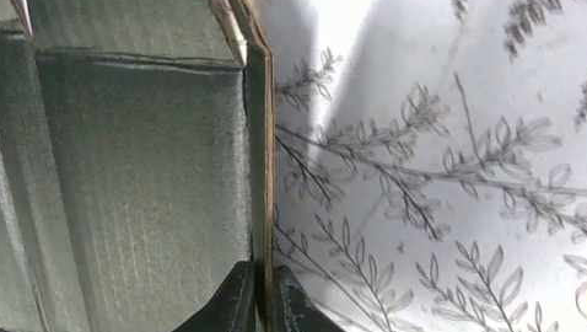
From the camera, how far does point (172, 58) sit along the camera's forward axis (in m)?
0.139

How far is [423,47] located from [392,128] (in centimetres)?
1.9

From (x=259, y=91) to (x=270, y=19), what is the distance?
1.7 cm

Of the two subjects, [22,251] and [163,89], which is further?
[22,251]

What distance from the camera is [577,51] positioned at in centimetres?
10.1

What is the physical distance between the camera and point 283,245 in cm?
14.7

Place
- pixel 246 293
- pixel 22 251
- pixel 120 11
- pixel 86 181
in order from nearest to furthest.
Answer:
1. pixel 246 293
2. pixel 120 11
3. pixel 86 181
4. pixel 22 251

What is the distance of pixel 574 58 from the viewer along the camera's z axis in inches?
3.98

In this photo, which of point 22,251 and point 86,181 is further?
point 22,251

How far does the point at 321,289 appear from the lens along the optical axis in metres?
0.146

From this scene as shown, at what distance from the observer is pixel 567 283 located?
114mm

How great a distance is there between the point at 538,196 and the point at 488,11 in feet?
0.126

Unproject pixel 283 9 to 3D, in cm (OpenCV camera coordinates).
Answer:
(-0.3, -3.6, 12.5)

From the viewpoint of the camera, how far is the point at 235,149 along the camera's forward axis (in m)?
0.140

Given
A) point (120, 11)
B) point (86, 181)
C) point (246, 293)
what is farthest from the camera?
point (86, 181)

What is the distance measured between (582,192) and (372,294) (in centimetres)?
5.5

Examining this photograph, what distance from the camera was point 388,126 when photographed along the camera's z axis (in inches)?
4.80

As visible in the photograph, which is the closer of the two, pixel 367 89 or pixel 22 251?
pixel 367 89

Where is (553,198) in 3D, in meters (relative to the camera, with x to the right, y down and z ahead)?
(0.053, 0.007, 0.110)

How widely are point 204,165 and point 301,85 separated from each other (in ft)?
0.120

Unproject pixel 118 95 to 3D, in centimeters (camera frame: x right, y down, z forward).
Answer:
(-5.0, -2.0, 15.0)

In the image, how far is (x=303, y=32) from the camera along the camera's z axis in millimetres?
124
